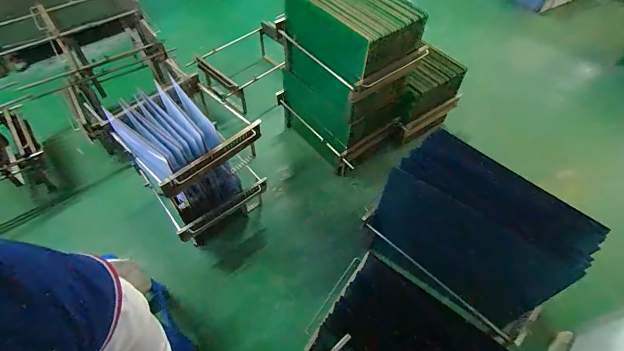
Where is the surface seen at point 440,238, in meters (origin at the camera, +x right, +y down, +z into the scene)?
(0.544, 0.266, 1.473)

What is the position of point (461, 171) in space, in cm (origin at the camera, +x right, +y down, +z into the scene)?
(63.1, -1.8, 147.0)

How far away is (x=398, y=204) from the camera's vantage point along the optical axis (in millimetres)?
1583

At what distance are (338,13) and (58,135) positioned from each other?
1851 mm

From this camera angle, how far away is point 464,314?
1.409m

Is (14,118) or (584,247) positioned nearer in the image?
(584,247)

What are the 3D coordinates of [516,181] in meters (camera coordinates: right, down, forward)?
(0.782, 0.024, 1.333)

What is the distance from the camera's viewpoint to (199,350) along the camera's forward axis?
1412 millimetres

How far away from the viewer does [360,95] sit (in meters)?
1.440

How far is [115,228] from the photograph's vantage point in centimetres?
171.8

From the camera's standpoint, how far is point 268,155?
2002 mm

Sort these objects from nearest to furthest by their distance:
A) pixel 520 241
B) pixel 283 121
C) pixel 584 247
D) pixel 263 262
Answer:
pixel 584 247 < pixel 520 241 < pixel 263 262 < pixel 283 121

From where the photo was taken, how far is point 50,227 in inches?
66.48

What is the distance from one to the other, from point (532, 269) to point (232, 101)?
173.0cm

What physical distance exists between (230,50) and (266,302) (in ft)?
5.893

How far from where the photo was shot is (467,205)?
144.4 cm

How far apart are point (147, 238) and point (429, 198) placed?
52.90 inches

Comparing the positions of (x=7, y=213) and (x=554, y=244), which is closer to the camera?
(x=554, y=244)

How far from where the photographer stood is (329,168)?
193.0 cm

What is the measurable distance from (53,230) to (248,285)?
101.4 cm

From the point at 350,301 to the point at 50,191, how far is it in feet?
5.436

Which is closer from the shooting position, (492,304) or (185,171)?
(185,171)

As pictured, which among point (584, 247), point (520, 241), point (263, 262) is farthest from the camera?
point (263, 262)
